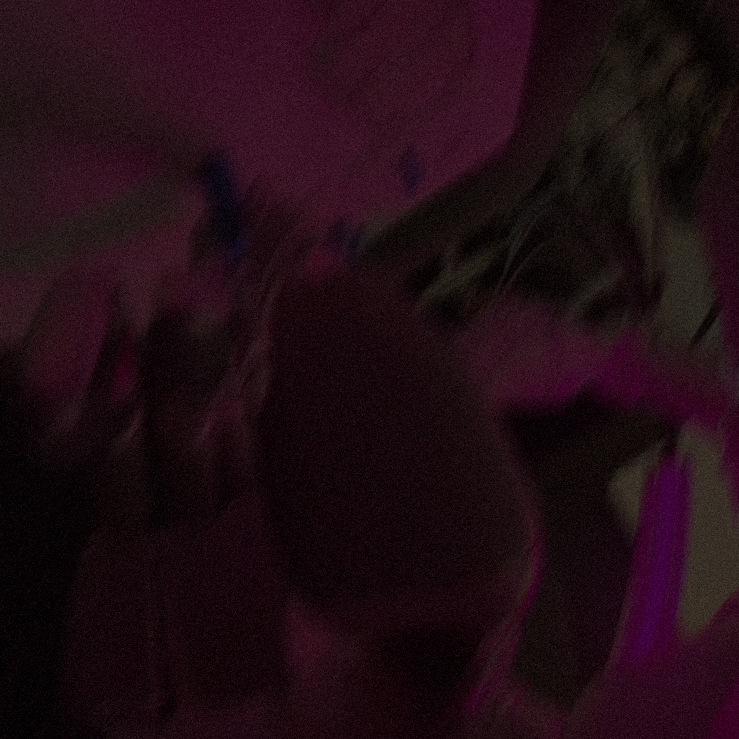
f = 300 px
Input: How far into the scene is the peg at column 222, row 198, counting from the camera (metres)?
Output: Approx. 0.106 meters
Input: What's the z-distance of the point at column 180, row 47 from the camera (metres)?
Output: Approx. 0.060 meters
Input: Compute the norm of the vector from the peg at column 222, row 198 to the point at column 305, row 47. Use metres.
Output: Approx. 0.065 meters
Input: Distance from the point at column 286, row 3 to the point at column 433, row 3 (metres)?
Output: Approx. 0.059 meters
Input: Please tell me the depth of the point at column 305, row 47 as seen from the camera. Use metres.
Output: Approx. 0.090 meters
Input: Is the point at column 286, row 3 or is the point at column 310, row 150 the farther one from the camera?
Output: The point at column 310, row 150
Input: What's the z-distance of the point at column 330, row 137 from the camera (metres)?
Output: Approx. 0.149 meters
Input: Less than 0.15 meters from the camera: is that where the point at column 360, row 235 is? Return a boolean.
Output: False
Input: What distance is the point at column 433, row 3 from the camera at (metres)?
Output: Approx. 0.080 meters
